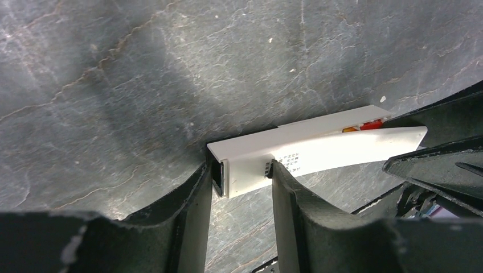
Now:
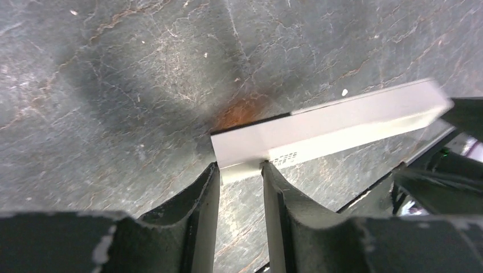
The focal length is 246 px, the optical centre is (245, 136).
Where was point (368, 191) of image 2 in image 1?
[379, 200]
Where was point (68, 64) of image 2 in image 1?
[142, 28]
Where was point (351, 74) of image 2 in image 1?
[393, 81]
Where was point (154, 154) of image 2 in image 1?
[201, 134]
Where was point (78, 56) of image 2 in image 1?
[152, 21]
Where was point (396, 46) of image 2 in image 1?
[438, 60]
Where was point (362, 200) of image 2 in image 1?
[371, 207]
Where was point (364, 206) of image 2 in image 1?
[372, 213]
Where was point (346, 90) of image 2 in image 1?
[384, 97]
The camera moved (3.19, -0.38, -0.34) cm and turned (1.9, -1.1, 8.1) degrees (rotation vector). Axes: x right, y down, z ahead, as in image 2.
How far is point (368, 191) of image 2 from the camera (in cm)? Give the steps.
Same point in image 1: (379, 200)
Lens distortion: small
Corrected for the turn = (379, 200) rotated by (-1.9, 1.1, -8.1) degrees = (395, 189)
Parallax in x = 395 - 368 = 27 px
Pixels from centre = 395 - 245 = 150 px
Depth = (focal length * move right - pixels from centre * move ahead) / parallax = (246 * 3.19 - 150 * (-0.34)) / 27 = (784.74 - (-51)) / 27 = 835.74 / 27 = 31.0 cm
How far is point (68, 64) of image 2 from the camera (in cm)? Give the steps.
Same point in image 1: (142, 28)
Lens distortion: small
Corrected for the turn = (142, 28) rotated by (-1.9, 1.1, -8.1) degrees = (135, 53)
Parallax in x = 135 - 68 = 67 px
Pixels from centre = 135 - 245 = -110 px
Depth = (focal length * move right - pixels from centre * move ahead) / parallax = (246 * 3.19 - (-110) * (-0.34)) / 67 = (784.74 - 37.4) / 67 = 747.34 / 67 = 11.2 cm
